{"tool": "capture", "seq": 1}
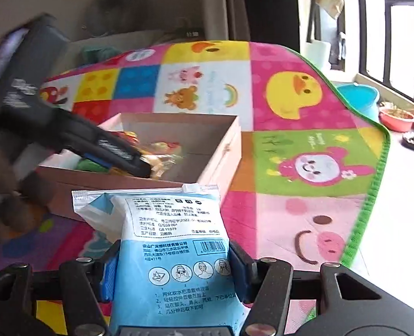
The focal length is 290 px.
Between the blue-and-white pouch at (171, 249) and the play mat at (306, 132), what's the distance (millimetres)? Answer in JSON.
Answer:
{"answer_mm": 430}
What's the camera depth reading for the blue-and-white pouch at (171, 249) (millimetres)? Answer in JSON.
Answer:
{"answer_mm": 116}
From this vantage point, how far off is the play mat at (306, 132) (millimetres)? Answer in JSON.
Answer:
{"answer_mm": 489}
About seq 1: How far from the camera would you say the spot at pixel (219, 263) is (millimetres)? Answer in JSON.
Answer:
{"answer_mm": 117}
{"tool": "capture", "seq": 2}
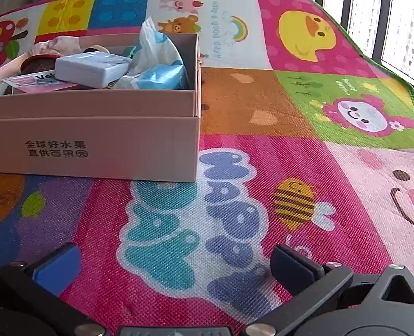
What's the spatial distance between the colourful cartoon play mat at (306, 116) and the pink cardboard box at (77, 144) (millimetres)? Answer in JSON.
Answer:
{"answer_mm": 239}
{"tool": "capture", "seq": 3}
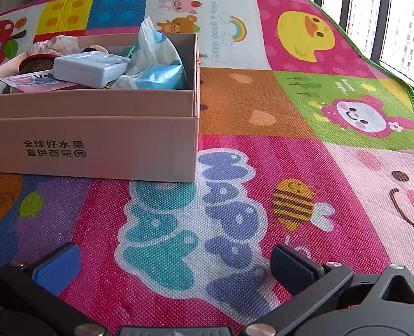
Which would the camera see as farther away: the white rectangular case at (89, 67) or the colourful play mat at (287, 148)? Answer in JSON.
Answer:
{"answer": "colourful play mat"}
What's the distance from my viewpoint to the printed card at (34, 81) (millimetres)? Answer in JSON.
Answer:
{"answer_mm": 189}
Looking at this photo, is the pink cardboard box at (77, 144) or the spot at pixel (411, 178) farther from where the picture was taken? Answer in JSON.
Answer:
{"answer": "spot at pixel (411, 178)"}
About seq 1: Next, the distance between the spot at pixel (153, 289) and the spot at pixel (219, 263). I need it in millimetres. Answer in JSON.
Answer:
{"answer_mm": 30}
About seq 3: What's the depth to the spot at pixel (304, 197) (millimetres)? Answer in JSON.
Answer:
{"answer_mm": 199}
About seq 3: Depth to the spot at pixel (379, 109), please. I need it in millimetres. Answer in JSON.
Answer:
{"answer_mm": 341}
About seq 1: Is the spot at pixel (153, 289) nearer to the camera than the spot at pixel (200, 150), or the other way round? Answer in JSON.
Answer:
{"answer": "spot at pixel (153, 289)"}
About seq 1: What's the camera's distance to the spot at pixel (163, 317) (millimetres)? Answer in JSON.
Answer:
{"answer_mm": 98}
